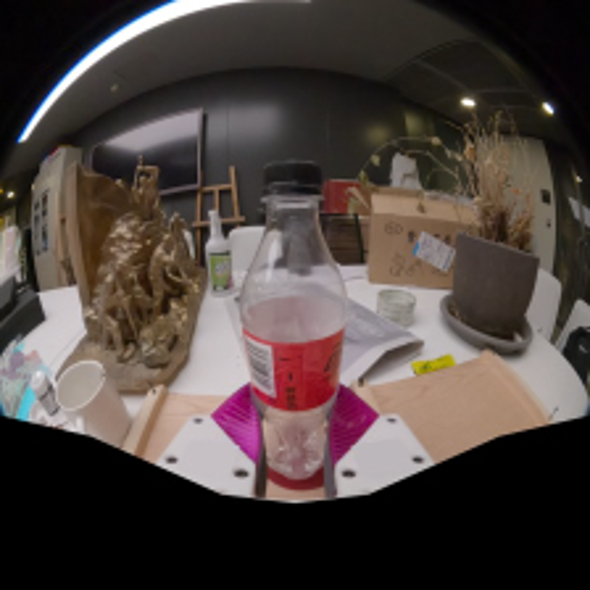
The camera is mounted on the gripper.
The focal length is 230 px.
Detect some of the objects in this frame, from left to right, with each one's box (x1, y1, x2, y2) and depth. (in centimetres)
1. bronze figurine sculpture: [63, 158, 205, 390], 30.5 cm
2. wooden tray: [124, 350, 548, 500], 21.4 cm
3. wooden easel: [192, 166, 245, 263], 199.5 cm
4. white spray bottle: [205, 211, 234, 295], 54.5 cm
5. cardboard box: [369, 187, 477, 290], 57.8 cm
6. yellow marker: [411, 356, 456, 374], 30.1 cm

